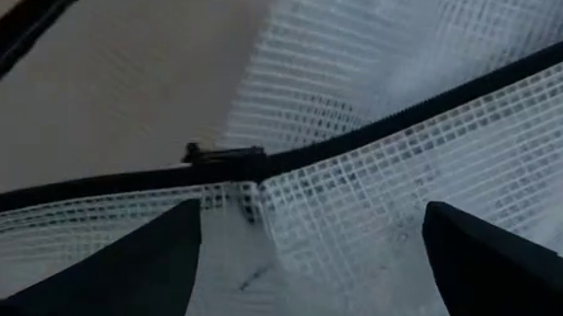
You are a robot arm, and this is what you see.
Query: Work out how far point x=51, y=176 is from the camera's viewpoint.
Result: Around 184 mm
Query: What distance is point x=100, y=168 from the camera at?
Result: Around 193 mm
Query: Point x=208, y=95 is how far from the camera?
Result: Around 215 mm
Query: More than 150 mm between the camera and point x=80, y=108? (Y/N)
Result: Y
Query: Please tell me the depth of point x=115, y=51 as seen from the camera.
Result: Around 201 mm
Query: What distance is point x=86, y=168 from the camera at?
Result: Around 190 mm
